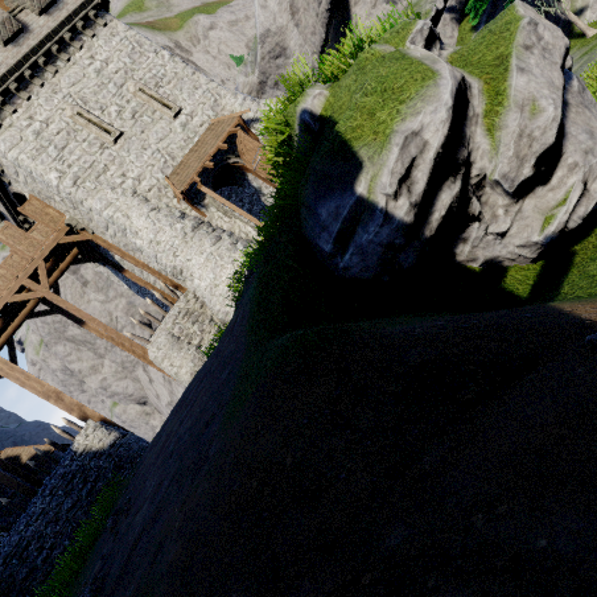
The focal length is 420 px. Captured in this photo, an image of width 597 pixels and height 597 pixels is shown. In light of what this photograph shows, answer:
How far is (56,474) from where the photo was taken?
17162 millimetres

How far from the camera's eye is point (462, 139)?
6.70 metres

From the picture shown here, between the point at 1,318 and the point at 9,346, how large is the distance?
5.83 feet

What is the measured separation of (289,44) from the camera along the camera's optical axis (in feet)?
97.1

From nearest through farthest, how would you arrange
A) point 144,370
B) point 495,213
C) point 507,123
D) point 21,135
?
point 507,123 → point 495,213 → point 21,135 → point 144,370

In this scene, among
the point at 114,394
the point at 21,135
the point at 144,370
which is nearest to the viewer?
the point at 21,135

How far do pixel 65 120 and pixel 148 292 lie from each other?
10.2 metres

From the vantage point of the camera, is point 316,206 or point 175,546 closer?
point 175,546

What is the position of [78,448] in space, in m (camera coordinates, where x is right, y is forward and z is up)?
(-9.85, 17.64, -6.73)

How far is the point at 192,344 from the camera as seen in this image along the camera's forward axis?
20758 mm

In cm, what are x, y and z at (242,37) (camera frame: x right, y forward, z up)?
(-618, 4692, 2701)

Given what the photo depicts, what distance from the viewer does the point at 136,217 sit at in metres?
19.5

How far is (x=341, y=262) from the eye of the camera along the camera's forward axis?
7306 millimetres

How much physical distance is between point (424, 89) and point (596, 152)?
2.82m

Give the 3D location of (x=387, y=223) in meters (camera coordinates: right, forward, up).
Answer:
(1.29, 6.55, 1.07)

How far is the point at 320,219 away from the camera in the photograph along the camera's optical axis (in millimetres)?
7267

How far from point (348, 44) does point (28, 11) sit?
65.8 ft

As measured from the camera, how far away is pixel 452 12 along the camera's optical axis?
2740 centimetres

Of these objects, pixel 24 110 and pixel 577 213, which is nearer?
pixel 577 213

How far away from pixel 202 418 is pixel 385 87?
6458 millimetres

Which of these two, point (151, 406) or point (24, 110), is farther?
point (151, 406)

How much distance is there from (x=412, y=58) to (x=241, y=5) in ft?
165

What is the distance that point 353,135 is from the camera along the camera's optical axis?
22.7 ft
